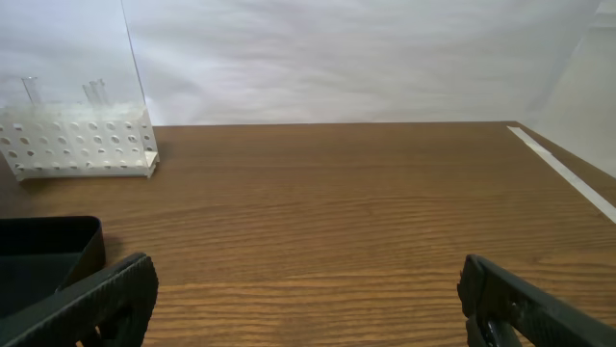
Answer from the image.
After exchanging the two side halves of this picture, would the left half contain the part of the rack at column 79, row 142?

no

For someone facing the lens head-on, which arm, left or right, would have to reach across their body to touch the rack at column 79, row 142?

left

